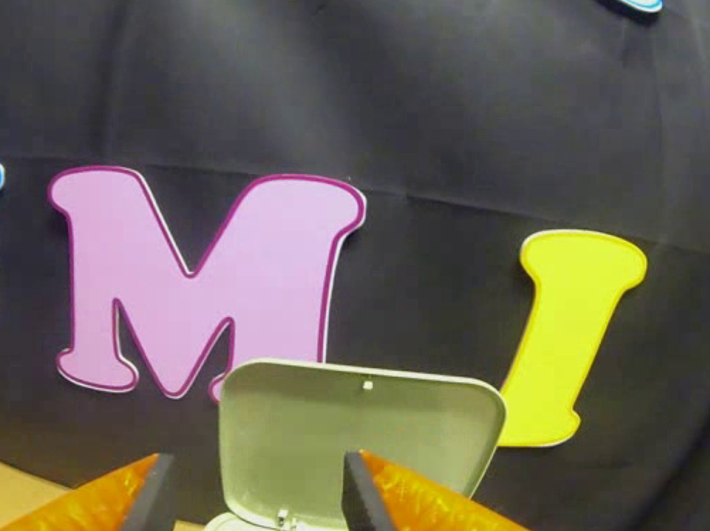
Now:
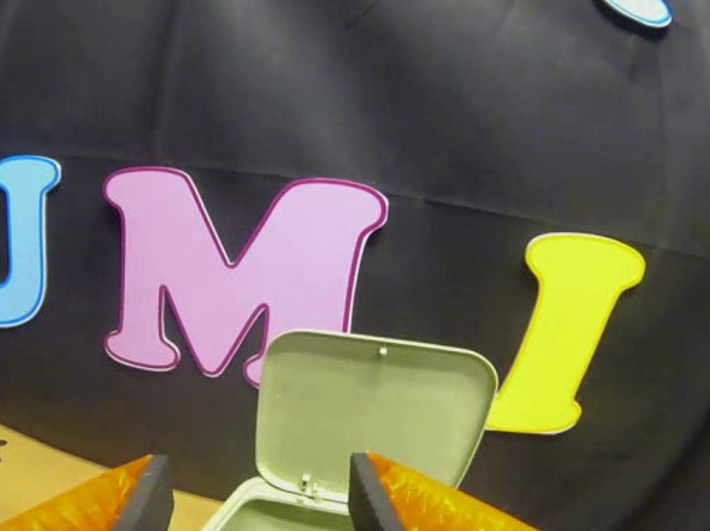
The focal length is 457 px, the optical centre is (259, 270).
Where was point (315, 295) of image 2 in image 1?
[286, 305]
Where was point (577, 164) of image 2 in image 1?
[571, 155]
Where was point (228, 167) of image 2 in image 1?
[186, 165]
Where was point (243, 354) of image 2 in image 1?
[207, 373]
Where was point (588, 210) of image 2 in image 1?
[583, 204]
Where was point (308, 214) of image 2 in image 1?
[276, 214]
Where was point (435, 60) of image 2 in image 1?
[414, 43]
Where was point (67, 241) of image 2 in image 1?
[12, 251]
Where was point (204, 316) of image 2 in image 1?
[163, 331]
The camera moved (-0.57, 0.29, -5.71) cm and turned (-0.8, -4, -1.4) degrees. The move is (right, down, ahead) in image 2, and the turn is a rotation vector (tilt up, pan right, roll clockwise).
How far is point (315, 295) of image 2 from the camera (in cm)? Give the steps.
Match in image 1: (286, 305)
Lens distortion: small
Without the rotation = (286, 305) rotated by (0.8, 4, 1.4) degrees = (317, 300)
Parallax in y = 300 − 295 = 5 px, too small to triangulate
Depth by eye ≈ 51.6 cm
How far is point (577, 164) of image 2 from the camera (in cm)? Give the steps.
Match in image 1: (571, 155)
Lens distortion: too large to triangulate
Depth by eye ≈ 40.9 cm
